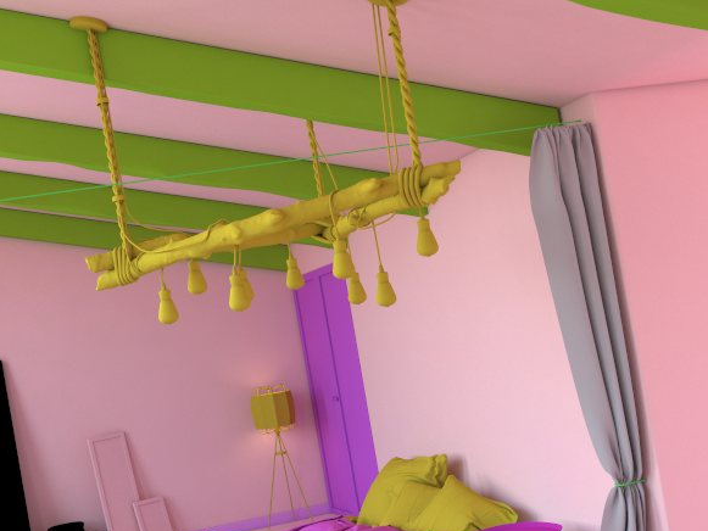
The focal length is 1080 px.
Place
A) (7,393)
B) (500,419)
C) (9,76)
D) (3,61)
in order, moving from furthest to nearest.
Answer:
(7,393)
(500,419)
(9,76)
(3,61)

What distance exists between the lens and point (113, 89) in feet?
21.8

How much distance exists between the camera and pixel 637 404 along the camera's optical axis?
6123 mm

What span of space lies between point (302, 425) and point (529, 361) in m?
4.86

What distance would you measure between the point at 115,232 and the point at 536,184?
6003 mm

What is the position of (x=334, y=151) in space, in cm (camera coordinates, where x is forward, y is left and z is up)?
(775, 14, 80)

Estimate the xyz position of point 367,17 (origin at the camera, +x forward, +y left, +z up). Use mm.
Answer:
(5299, -59, 1183)

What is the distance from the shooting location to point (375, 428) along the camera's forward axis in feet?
32.7

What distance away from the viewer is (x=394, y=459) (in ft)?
29.4

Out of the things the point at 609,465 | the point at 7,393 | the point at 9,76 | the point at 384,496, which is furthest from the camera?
the point at 7,393

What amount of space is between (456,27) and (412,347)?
13.2ft

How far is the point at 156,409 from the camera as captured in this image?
1108cm

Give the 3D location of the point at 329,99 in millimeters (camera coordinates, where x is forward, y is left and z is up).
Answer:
(5990, 137, 904)

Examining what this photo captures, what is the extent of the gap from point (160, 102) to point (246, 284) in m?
1.72

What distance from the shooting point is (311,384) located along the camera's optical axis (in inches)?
457

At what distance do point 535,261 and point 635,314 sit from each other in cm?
100

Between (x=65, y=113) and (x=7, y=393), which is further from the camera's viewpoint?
(x=7, y=393)

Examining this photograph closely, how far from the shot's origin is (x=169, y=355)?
441 inches

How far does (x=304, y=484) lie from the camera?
1152 cm

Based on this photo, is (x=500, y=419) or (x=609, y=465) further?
(x=500, y=419)

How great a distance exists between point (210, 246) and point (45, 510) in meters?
6.51

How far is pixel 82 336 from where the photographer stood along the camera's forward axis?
10914mm

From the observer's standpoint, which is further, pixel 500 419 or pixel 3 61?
pixel 500 419
